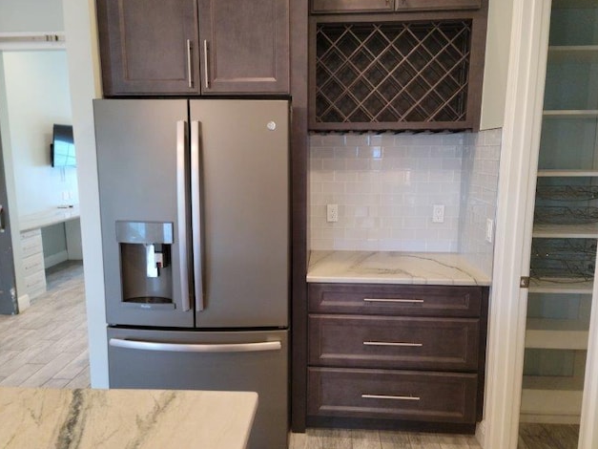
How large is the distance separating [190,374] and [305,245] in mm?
827

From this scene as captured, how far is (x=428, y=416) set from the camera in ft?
7.12

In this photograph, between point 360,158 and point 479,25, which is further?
point 360,158

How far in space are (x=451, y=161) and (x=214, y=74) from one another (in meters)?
1.44

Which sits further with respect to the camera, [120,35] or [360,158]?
[360,158]

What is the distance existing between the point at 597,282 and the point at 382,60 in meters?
1.57

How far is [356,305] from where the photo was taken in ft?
6.95

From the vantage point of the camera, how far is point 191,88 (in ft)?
6.61

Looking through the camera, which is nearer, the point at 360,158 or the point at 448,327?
the point at 448,327

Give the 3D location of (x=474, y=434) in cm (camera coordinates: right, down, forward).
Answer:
(93, 111, 223)

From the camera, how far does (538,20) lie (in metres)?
1.71

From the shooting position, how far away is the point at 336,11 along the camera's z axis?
2.08m

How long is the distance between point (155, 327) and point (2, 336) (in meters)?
2.40

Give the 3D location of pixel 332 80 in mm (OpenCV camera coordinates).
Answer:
(190, -815, 2388)

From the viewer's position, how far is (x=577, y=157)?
2.24 meters

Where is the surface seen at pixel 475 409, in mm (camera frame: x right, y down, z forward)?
(898, 939, 2144)

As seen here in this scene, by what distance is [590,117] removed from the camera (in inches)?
85.6

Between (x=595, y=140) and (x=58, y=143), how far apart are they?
5.52 meters

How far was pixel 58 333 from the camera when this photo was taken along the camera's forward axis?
3592mm

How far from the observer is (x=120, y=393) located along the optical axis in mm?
1088

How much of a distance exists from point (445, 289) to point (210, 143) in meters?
1.32
